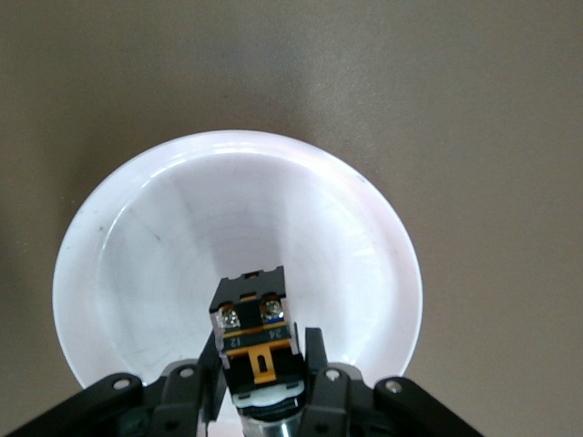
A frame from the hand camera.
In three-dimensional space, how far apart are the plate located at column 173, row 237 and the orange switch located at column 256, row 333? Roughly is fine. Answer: Looks like 80 millimetres.
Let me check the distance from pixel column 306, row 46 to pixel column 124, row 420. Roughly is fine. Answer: 164 millimetres
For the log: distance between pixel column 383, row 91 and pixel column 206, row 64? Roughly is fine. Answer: Roughly 86 millimetres.
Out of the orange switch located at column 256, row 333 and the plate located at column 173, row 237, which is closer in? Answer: Should be the orange switch.
